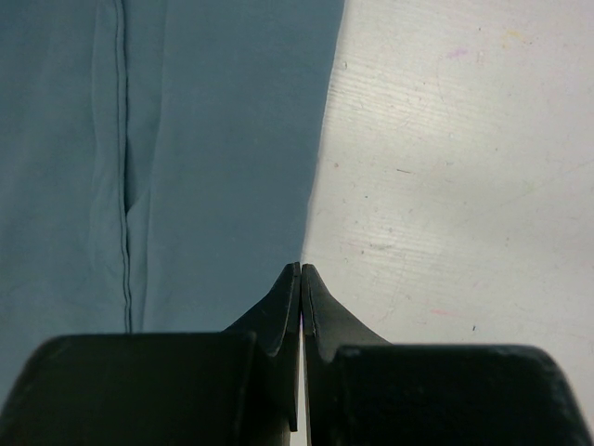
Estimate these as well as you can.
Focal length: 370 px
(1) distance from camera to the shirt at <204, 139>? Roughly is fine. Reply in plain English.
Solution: The depth of the shirt at <204, 139> is 254 mm.
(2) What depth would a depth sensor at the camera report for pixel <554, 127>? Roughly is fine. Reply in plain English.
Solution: Pixel <554, 127> lies at roughly 252 mm from the camera.
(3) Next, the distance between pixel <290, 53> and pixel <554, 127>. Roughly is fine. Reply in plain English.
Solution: The real-world distance between pixel <290, 53> and pixel <554, 127> is approximately 190 mm.
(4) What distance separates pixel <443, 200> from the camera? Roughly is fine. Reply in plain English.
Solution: Pixel <443, 200> has a depth from the camera of 265 mm.
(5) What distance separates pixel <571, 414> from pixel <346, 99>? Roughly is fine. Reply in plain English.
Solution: Pixel <571, 414> and pixel <346, 99> are 240 mm apart.
